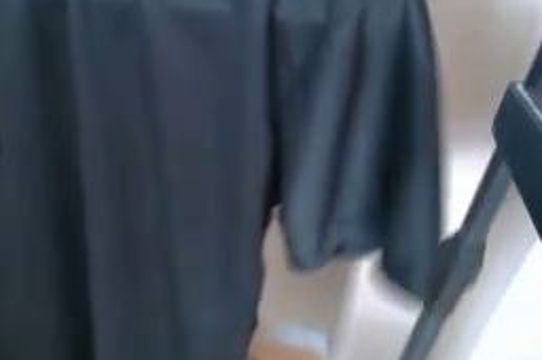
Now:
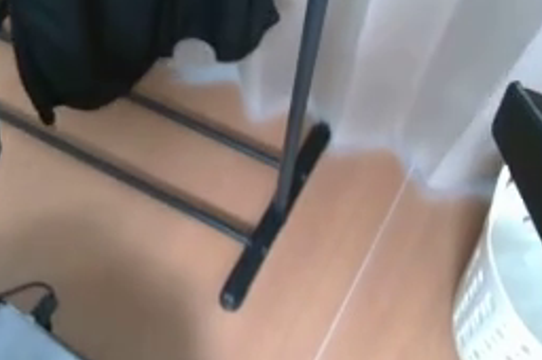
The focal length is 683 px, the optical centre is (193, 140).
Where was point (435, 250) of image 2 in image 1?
out of view
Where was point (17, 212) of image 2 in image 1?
out of view
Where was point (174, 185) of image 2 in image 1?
out of view
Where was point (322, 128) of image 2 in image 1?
out of view
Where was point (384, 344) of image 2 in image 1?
out of view
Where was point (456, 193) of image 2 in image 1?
out of view
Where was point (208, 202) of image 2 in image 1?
out of view
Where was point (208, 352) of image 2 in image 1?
out of view
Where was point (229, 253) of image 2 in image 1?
out of view
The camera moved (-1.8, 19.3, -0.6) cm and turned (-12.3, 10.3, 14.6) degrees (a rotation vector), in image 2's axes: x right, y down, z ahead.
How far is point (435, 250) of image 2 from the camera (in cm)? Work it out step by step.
Same point in image 1: out of view, so can't triangulate
Estimated depth ≈ 119.7 cm
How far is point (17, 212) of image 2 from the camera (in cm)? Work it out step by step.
Same point in image 1: out of view, so can't triangulate
Estimated depth ≈ 123.8 cm
